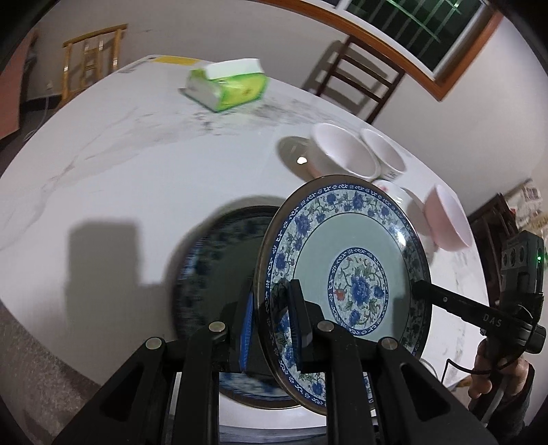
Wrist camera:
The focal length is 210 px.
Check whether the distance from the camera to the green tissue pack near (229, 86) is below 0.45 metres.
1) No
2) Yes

2

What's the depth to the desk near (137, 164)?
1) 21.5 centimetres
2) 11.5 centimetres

1

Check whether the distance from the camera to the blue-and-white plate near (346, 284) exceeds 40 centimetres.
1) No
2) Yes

1

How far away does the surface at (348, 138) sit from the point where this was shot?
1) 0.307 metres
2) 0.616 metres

1

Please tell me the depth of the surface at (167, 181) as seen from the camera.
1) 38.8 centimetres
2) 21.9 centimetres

2

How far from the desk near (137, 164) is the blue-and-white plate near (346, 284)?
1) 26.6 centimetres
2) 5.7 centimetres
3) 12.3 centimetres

1

